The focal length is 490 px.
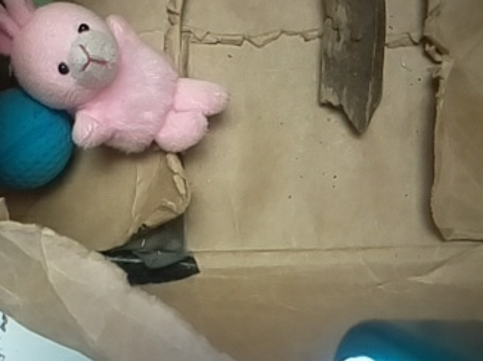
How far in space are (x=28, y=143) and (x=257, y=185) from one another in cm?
9.7

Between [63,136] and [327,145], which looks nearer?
[63,136]

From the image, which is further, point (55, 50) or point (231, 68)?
point (231, 68)

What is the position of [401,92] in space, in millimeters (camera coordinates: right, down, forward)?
(66, -37, 221)

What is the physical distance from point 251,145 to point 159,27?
6.4 centimetres

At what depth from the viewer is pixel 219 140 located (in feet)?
0.70

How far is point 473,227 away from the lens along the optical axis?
218 mm

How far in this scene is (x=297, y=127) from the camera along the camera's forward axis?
217 millimetres

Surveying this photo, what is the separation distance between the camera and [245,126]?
0.21m

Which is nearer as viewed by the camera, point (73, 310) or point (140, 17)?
point (73, 310)

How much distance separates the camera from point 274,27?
21.8cm

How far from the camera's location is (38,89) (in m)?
0.16

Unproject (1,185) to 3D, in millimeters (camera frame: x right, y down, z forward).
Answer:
(-94, 1, 179)

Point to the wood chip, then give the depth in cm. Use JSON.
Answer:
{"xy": [355, 37], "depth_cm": 20.6}

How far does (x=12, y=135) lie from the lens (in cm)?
16.9

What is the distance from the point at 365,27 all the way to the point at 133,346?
16.4cm

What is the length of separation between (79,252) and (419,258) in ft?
0.55

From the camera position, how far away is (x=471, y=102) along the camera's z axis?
22.2cm
